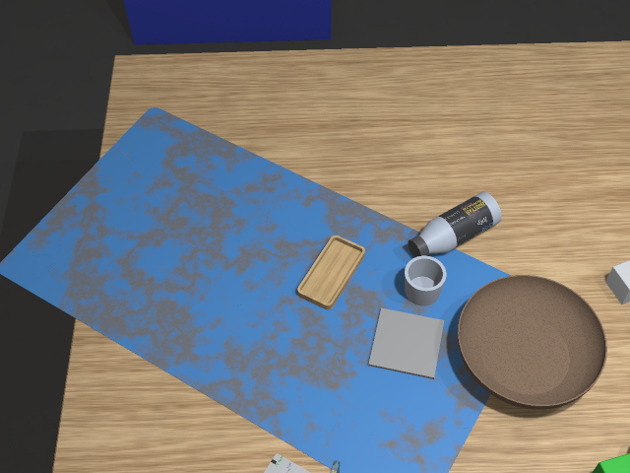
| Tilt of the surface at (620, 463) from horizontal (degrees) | 0 |
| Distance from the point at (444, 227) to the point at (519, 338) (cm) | 17.2 |
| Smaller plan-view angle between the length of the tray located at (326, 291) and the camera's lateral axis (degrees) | 61 |
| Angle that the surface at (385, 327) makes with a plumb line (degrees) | 90 |
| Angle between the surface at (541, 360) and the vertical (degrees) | 90 |
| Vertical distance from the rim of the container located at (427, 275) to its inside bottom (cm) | 3.9 |
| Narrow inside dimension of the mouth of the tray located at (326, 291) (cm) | 4.5 |
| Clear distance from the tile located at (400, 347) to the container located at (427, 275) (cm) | 1.7 |
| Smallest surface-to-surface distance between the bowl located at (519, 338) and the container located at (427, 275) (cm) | 3.9 |
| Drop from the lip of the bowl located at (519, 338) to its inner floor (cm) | 4.4 |
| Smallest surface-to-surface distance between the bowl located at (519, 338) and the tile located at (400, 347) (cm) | 3.0 |
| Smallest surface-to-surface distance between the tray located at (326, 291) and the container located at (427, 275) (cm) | 6.7 |
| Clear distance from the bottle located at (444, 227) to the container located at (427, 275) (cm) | 1.1 |
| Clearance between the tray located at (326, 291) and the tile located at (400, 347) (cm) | 5.7 |
